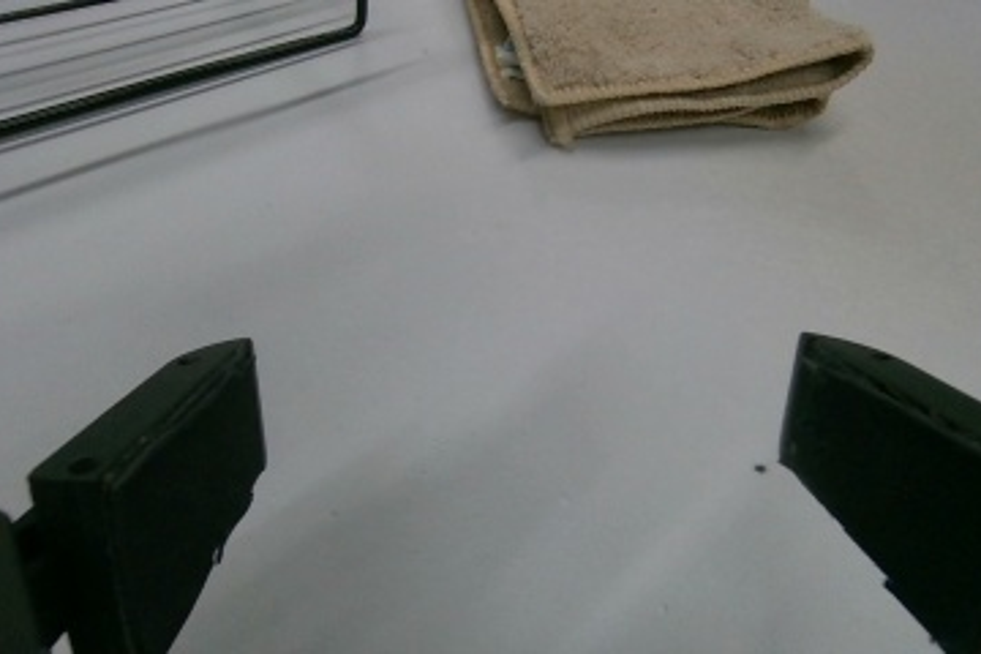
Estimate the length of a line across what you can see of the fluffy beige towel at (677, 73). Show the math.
Real size ≈ 13.7 cm
Edge pixels: (486, 73), (859, 73)
Size in pixels = 859 − 486 = 373 px
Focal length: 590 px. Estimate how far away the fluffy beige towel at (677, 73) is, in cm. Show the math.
Depth = focal length × real size ÷ size in pixels = 590 × 13.7 ÷ 373 = 21.7 cm
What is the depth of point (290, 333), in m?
0.15
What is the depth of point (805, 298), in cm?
17.6
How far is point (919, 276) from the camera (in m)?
0.19
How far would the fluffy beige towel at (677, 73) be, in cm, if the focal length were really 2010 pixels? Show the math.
Depth = focal length × real size ÷ size in pixels = 2010 × 13.7 ÷ 373 = 73.8 cm
